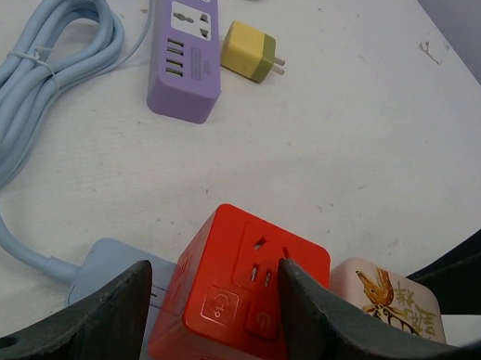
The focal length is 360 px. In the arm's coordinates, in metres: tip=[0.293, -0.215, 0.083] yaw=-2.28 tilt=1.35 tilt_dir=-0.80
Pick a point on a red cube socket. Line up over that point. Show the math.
Red cube socket: at (243, 307)
Where the gripper would land: (215, 267)
Gap right in the image ~ 0.009 m
Gap up in the image ~ -0.018 m
Image right, in the arm's axes = (cos(yaw), sin(yaw)) = (cos(-2.28), sin(-2.28)) = (-0.651, -0.759)
Image up, in the arm's axes = (-sin(yaw), cos(yaw)) = (0.759, -0.651)
Move = gap right * image right + gap up * image up = 0.009 * (-0.651, -0.759) + (-0.018) * (0.759, -0.651) = (-0.020, 0.005) m
New position = tip + move = (0.293, -0.215) + (-0.020, 0.005) = (0.273, -0.210) m
Distance to move = sqrt((-0.020)**2 + 0.005**2) = 0.021 m
Lined up to begin with (within 0.02 m)? 0.021 >= 0.02, so no
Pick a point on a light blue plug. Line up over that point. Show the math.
Light blue plug: at (113, 265)
Where the gripper would land: (215, 267)
Gap right in the image ~ -0.036 m
Gap up in the image ~ 0.014 m
Image right, in the arm's axes = (cos(yaw), sin(yaw)) = (cos(-2.28), sin(-2.28)) = (-0.651, -0.759)
Image up, in the arm's axes = (-sin(yaw), cos(yaw)) = (0.759, -0.651)
Move = gap right * image right + gap up * image up = -0.036 * (-0.651, -0.759) + 0.014 * (0.759, -0.651) = (0.034, 0.018) m
New position = tip + move = (0.293, -0.215) + (0.034, 0.018) = (0.327, -0.197) m
Distance to move = sqrt(0.034**2 + 0.018**2) = 0.038 m
Lined up to begin with (within 0.02 m)? 0.038 >= 0.02, so no
